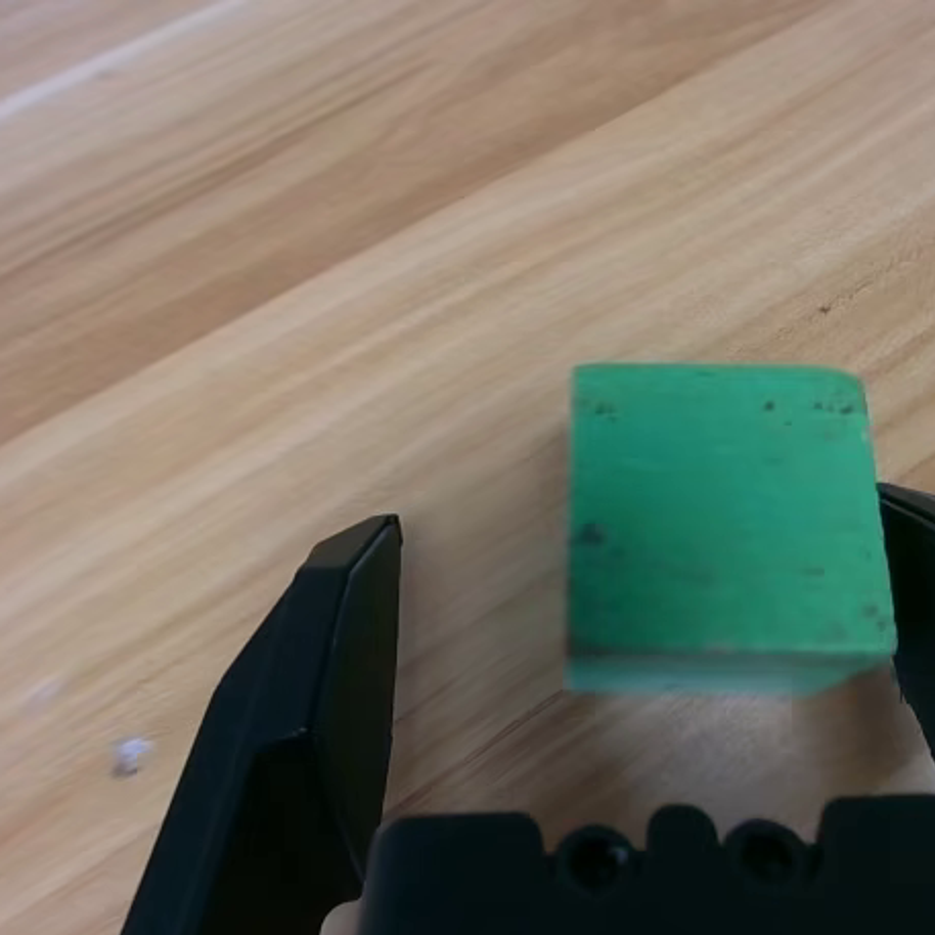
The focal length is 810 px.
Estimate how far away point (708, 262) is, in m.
0.166
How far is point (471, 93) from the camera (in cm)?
18.5
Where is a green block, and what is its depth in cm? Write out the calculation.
Position in the image: (727, 541)
Edge pixels: (571, 526), (880, 530)
Apparent size = sqrt((880 - 571)**2 + (530 - 526)**2) = 309 px
Real size ~ 4.0 cm
Depth = focal length * real size / apparent size = 810 * 4.0 / 309 = 10.5 cm
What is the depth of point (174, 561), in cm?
14.2
